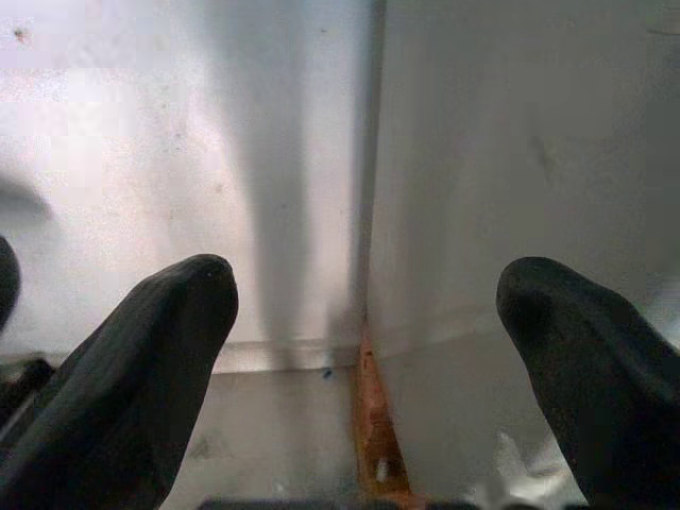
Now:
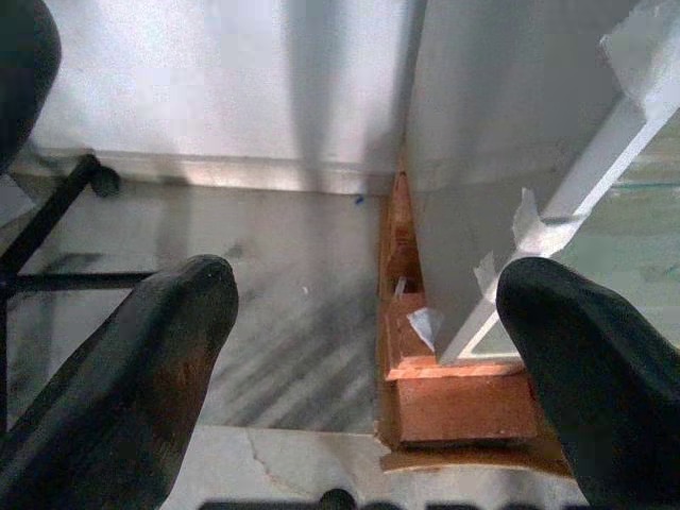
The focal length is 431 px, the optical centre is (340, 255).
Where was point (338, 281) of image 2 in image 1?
[315, 470]
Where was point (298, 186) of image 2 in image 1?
[266, 367]
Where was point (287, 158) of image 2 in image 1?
[255, 341]
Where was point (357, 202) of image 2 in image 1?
[325, 376]
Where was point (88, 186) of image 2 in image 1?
[35, 391]
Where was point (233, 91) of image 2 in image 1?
hidden
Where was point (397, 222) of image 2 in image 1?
[372, 407]
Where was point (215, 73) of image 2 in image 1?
hidden
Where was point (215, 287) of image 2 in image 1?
on the gripper
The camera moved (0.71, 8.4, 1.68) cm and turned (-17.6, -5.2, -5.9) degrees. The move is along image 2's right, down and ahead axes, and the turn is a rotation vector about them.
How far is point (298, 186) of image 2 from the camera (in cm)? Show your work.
In image 1: (266, 367)
Lens distortion: small
Without the rotation = (266, 367) rotated by (17.6, 5.2, 5.9) degrees = (304, 226)
Parallax in y = 226 - 186 = 40 px
Pixels from centre = 226 - 255 = -29 px
Depth = (focal length × move down - pixels from centre × move ahead) / parallax = (431 × 8.4 - (-29) × 1.68) / 40 = (3620.4 - (-48.72)) / 40 = 3669.12 / 40 = 91.7 cm
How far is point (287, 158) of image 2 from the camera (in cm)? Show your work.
In image 1: (255, 341)
Lens distortion: small
Without the rotation = (255, 341) rotated by (17.6, 5.2, 5.9) degrees = (295, 200)
Parallax in y = 200 - 158 = 42 px
Pixels from centre = 200 - 255 = -55 px
Depth = (focal length × move down - pixels from centre × move ahead) / parallax = (431 × 8.4 - (-55) × 1.68) / 42 = (3620.4 - (-92.4)) / 42 = 3712.8 / 42 = 88.4 cm
